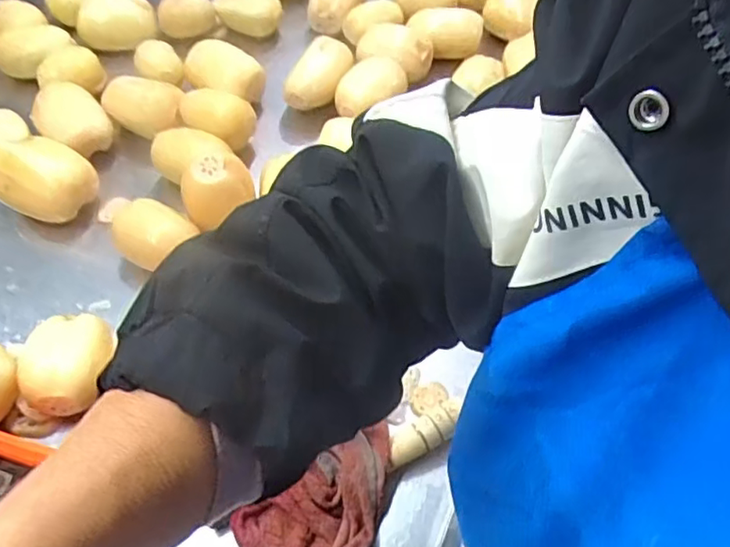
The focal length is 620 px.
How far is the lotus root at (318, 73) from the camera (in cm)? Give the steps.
Opposite edges: (337, 40), (297, 110)
Real size ≈ 9.5 cm
Apparent size = √((337 - 297)² + (110 - 40)²) = 81 px
Depth = focal length · real size / apparent size = 620 · 9.5 / 81 = 72.7 cm
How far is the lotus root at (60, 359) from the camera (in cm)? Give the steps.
Opposite edges: (66, 316), (66, 417)
Real size ≈ 8.5 cm
Apparent size = 417 - 316 = 101 px
Depth = focal length · real size / apparent size = 620 · 8.5 / 101 = 52.2 cm
